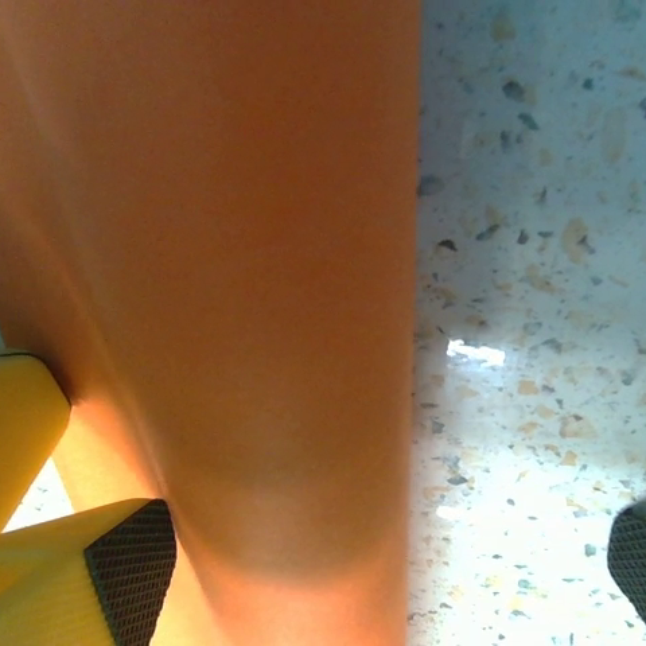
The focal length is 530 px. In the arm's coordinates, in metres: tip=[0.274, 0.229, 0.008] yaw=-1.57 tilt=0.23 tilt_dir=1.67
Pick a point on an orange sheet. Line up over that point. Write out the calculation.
Orange sheet: pixel (189, 168)
Going straight down, the gripper lands at: (407, 511)
Gap right in the picture ≈ -0.028 m
Gap up in the picture ≈ 0.061 m
Picture right, in the arm's axes = (cos(yaw), sin(yaw)) = (cos(-1.57), sin(-1.57)) = (0.001, -1.000)
Picture up, in the arm's axes = (-sin(yaw), cos(yaw)) = (1.000, 0.001)
Move = gap right × picture right + gap up × picture up = -0.028 × (0.001, -1.000) + 0.061 × (1.000, 0.001) = (0.061, 0.028) m
Goal = tip + move = (0.274, 0.229) + (0.061, 0.028) = (0.335, 0.257) m
Length of the move = √(0.061² + 0.028²) = 0.067 m
Lined up already (within 0.02 m)? 0.067 ≥ 0.02, so no
